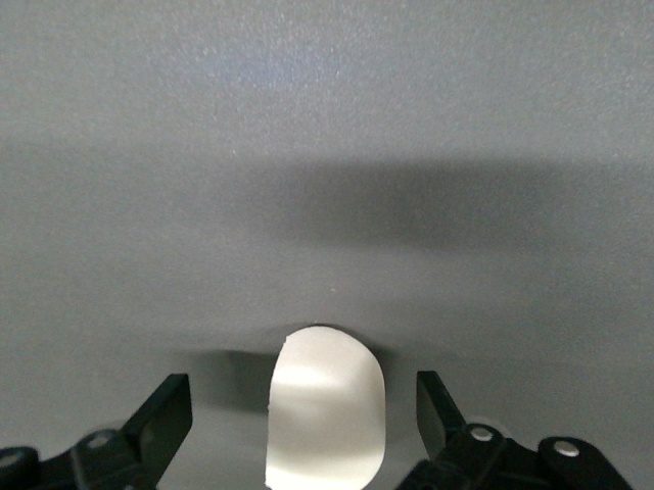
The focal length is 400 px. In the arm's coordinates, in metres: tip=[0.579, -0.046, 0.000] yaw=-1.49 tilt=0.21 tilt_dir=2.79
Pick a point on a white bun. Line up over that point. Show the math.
White bun: at (324, 408)
Spot straight below the gripper: (305, 398)
Gap right in the picture ≈ 0.010 m
Gap up in the picture ≈ 0.015 m (measured parallel to the ground, though from here the point appears below the landing spot)
Picture right, in the arm's axes = (cos(yaw), sin(yaw)) = (cos(-1.49), sin(-1.49)) = (0.081, -0.997)
Picture up, in the arm's axes = (-sin(yaw), cos(yaw)) = (0.997, 0.081)
Move = gap right × picture right + gap up × picture up = 0.010 × (0.081, -0.997) + 0.015 × (0.997, 0.081) = (0.016, -0.009) m
New position = tip + move = (0.579, -0.046) + (0.016, -0.009) = (0.595, -0.055) m
Length of the move = √(0.016² + (-0.009)²) = 0.018 m
Lined up to begin with (within 0.02 m)? 0.018 < 0.02, so yes
